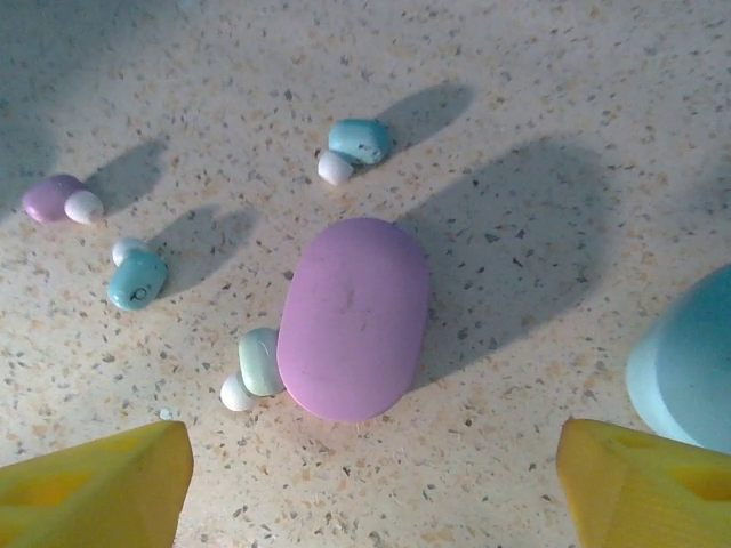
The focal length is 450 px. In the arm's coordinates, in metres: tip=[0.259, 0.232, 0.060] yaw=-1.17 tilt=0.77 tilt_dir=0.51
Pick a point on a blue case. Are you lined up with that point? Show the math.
Blue case: at (685, 365)
Where the gripper would land if it went straight down: (390, 435)
Error right in the image ≈ 0.076 m
Error up in the image ≈ 0.016 m
Image right, in the arm's axes = (cos(yaw), sin(yaw)) = (cos(-1.17), sin(-1.17)) = (0.390, -0.921)
Image up, in the arm's axes = (-sin(yaw), cos(yaw)) = (0.921, 0.390)
Move = error right × image right + error up × image up = 0.076 × (0.390, -0.921) + 0.016 × (0.921, 0.390) = (0.044, -0.064) m
Goal = tip + move = (0.259, 0.232) + (0.044, -0.064) = (0.303, 0.168) m
Length of the move = √(0.044² + (-0.064)²) = 0.078 m
Lined up (within 0.02 m)? 0.078 ≥ 0.02, so no
